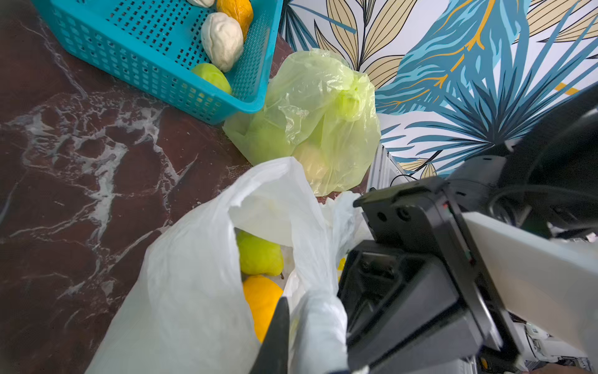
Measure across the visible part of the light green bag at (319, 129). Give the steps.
Physical size ≈ 21.8 cm
Edge pixels: (270, 81), (364, 173)
Size in the image = √((364 - 270)² + (173 - 81)²) = 132 px
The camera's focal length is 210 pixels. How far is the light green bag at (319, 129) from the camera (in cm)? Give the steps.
Distance = focal length × physical size / size in the image = 210 × 21.8 / 132 = 34.7 cm
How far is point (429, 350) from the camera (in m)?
0.095
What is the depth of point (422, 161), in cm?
74.4
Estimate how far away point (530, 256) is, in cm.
8.2
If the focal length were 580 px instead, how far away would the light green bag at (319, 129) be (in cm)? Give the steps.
Distance = focal length × physical size / size in the image = 580 × 21.8 / 132 = 95.8 cm
